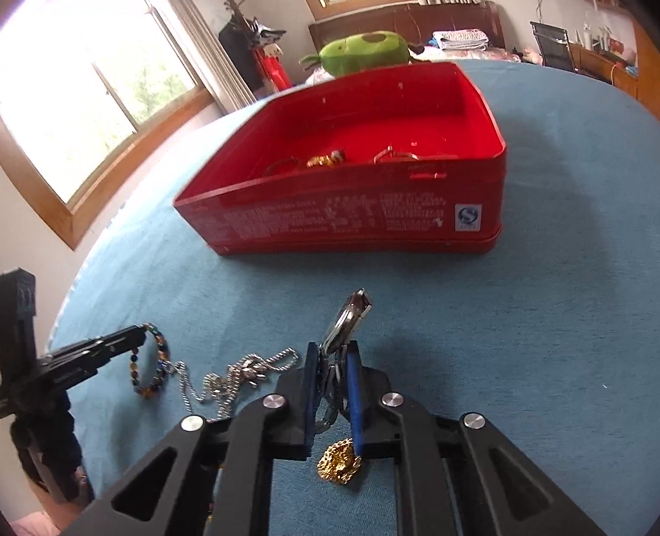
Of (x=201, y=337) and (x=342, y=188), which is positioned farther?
(x=201, y=337)

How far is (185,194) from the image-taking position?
212 millimetres

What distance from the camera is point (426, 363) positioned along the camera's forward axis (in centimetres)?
12.3

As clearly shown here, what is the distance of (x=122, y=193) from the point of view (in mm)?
1137

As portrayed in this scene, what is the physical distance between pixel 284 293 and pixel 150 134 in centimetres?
176.0

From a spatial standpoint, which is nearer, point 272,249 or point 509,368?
point 509,368

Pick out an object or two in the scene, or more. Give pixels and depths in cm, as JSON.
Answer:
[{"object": "watch", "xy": [345, 333], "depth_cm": 11.1}, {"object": "red tin", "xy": [353, 220], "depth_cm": 15.7}]

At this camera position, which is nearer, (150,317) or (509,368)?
(509,368)

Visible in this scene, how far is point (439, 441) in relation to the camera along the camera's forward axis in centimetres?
6.1

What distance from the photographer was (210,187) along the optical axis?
24.0 cm

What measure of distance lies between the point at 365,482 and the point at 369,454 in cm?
6.0

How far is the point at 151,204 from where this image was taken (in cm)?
46.1

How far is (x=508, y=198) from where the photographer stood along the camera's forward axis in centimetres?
16.2

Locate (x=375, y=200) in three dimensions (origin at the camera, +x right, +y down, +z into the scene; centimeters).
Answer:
(2.5, -3.7, 14.0)

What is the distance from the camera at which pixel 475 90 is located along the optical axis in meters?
0.152

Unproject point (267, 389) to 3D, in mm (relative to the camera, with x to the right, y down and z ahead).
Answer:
(-38, 73, 145)

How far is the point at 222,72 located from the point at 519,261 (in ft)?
7.272

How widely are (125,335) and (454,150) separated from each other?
13.71 inches
